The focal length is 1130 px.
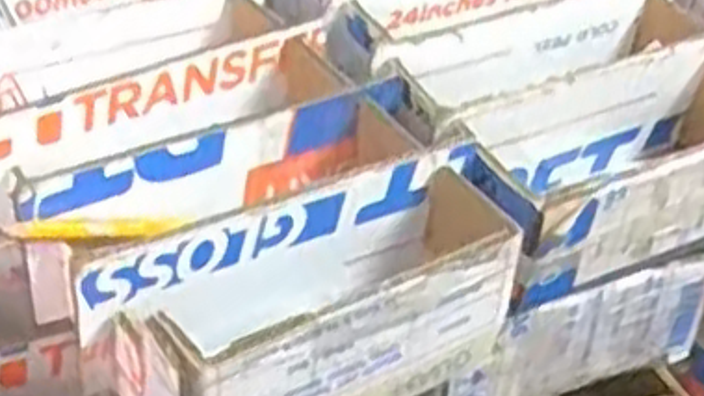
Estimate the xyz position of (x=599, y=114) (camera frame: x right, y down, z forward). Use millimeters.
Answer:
(125, -42, 575)

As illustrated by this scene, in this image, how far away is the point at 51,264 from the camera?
1.585 ft

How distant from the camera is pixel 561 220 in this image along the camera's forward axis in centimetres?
48.5

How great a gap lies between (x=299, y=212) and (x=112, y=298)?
84 mm

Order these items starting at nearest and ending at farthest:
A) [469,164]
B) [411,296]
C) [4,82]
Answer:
[411,296] → [469,164] → [4,82]

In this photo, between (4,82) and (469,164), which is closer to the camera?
(469,164)

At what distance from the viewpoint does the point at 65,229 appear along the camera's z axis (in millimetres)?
476

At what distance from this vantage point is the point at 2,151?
515 millimetres

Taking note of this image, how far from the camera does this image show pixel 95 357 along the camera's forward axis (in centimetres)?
45.2

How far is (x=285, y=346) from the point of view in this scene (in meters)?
0.408

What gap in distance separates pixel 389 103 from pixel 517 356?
0.461ft

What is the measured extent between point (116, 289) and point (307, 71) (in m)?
0.199

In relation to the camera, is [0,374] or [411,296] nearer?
[411,296]

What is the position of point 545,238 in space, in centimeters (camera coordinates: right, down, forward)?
(8.4, 1.8, 49.1)

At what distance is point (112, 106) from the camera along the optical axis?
53.5cm

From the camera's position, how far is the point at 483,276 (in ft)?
1.504

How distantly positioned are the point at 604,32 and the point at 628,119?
60 mm

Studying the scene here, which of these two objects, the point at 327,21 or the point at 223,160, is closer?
the point at 223,160

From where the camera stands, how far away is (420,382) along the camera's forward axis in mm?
480

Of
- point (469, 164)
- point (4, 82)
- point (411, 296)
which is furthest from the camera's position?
point (4, 82)

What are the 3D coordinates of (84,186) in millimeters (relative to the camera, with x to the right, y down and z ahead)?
(-113, -5, 473)

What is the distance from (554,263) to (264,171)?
13.9 centimetres

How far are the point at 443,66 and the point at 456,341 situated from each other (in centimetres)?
16.1
